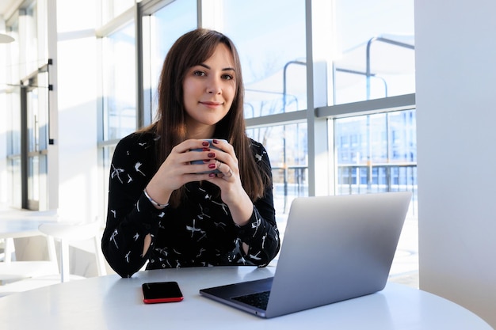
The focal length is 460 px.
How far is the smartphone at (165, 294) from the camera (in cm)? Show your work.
Edge pixels: (142, 294), (181, 291)
True span parallel to the image plane ≈ 8.6 cm
Apparent span = √((181 - 142)² + (294 - 291)²) = 39 px
Distance from the camera = focal length × true span / apparent span = 460 × 8.6 / 39 = 101.4 cm
